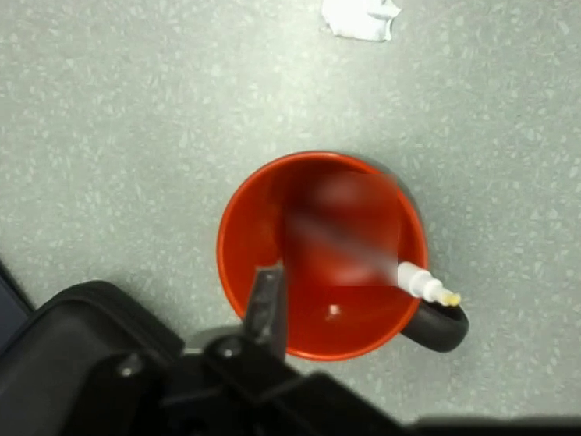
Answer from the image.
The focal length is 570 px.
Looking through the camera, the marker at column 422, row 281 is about 22.0 cm away.
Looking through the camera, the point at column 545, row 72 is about 27.6 cm away.
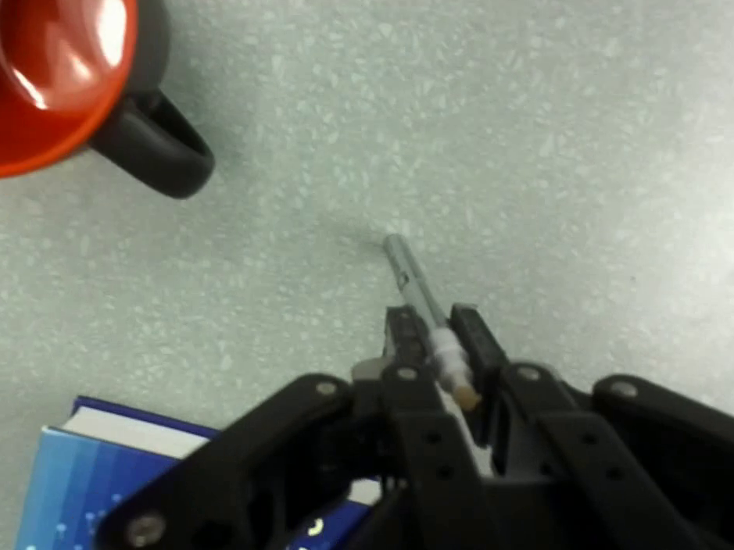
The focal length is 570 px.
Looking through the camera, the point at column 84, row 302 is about 24.6 cm away.
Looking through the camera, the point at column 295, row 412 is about 11.2 cm away.
